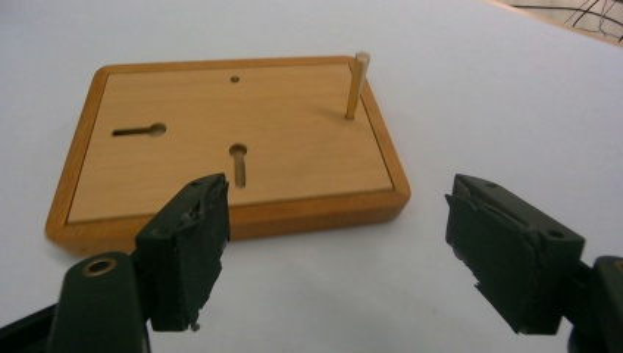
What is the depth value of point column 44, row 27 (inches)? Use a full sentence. The distance between the lens and point column 44, row 27 is 9.9 in.
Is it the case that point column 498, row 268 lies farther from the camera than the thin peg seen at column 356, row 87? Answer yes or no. no
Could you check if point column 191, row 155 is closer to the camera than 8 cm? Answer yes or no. no
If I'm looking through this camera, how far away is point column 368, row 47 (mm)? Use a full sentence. Point column 368, row 47 is at a depth of 272 mm.
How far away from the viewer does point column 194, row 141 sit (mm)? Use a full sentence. The camera sees point column 194, row 141 at a depth of 173 mm.
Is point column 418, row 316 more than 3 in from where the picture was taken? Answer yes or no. yes
